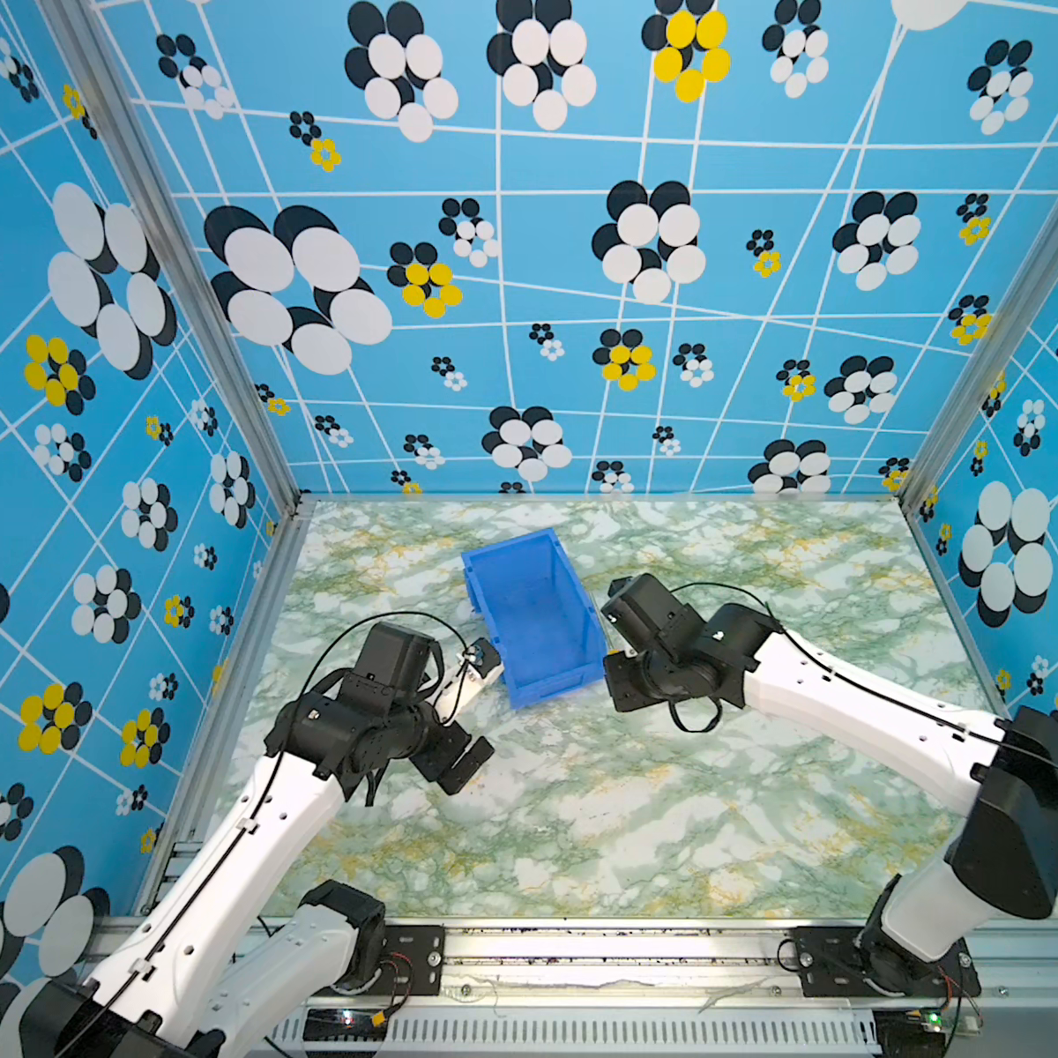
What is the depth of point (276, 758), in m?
0.503
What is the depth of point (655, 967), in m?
0.764
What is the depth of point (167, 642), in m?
0.905
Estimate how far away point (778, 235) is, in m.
0.903
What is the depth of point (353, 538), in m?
1.172
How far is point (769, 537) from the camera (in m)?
1.170
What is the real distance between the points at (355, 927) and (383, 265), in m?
0.836
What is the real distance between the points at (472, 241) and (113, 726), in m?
0.784
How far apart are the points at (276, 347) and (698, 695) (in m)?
0.852
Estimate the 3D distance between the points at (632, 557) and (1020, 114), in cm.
77.0
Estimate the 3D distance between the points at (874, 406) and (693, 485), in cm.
33.6
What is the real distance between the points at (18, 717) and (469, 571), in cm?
54.2
